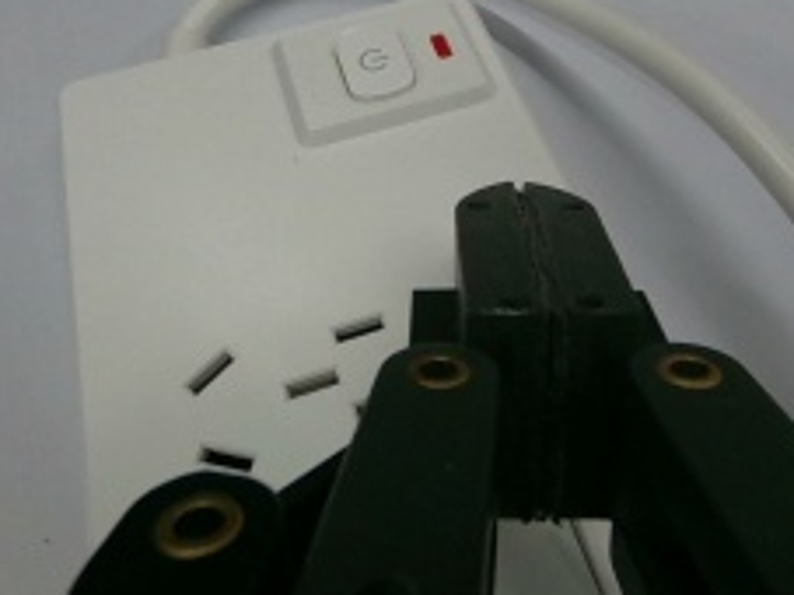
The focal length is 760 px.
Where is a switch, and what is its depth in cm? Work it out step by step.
Pixel: (376, 61)
Endpoints: (345, 71), (405, 51)
Size in the image = √((405 − 345)² + (71 − 51)²) = 63 px
True size ≈ 1.2 cm
Depth = focal length × true size ÷ size in the image = 760 × 1.2 ÷ 63 = 14.5 cm
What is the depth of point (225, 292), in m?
0.122
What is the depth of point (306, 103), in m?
0.141
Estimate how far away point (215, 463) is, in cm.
10.7
